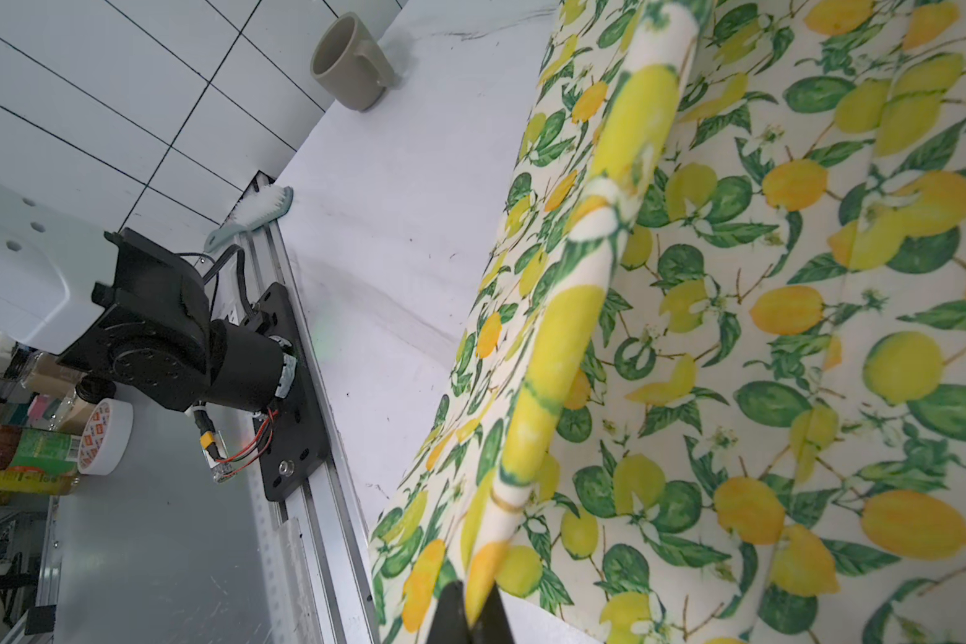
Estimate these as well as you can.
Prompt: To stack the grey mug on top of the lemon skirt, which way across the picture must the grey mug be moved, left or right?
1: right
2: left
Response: 1

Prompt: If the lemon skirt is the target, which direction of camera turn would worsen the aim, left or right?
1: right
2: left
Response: 2

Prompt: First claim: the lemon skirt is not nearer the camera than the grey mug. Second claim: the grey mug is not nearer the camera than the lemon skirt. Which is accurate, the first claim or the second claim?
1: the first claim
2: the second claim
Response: 2

